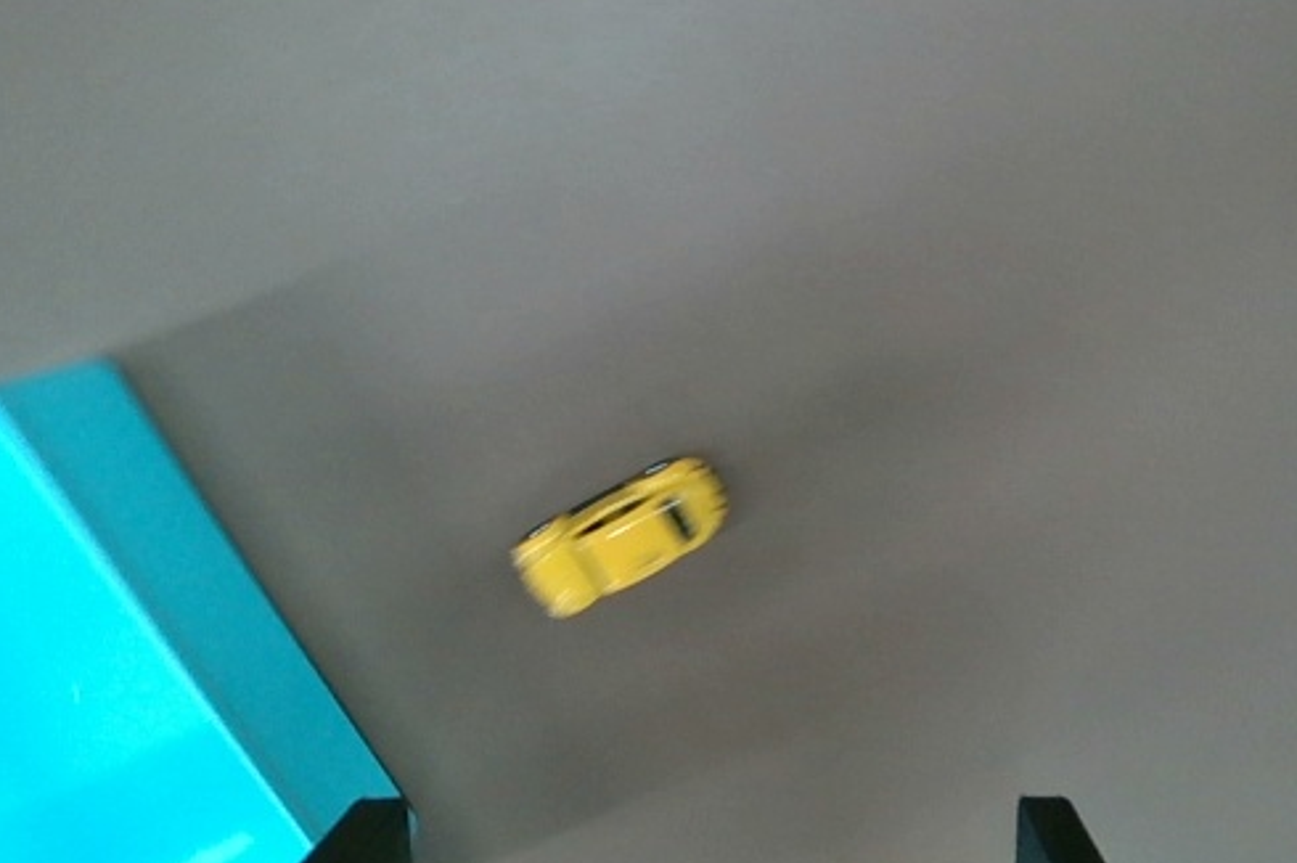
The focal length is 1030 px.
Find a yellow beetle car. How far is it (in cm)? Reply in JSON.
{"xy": [623, 536], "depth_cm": 49.9}
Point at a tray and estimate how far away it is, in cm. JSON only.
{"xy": [218, 575], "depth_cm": 49.5}
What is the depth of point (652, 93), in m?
0.481
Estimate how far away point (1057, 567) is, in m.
0.578
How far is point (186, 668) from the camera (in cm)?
43.4
